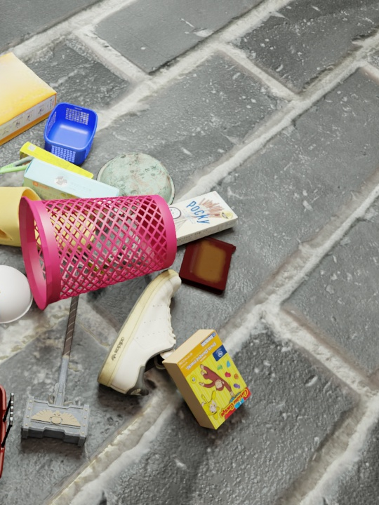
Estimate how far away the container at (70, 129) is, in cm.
127.6
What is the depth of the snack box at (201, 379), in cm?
101.9
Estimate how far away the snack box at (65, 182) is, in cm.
118.8
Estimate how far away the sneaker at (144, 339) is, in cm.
105.5
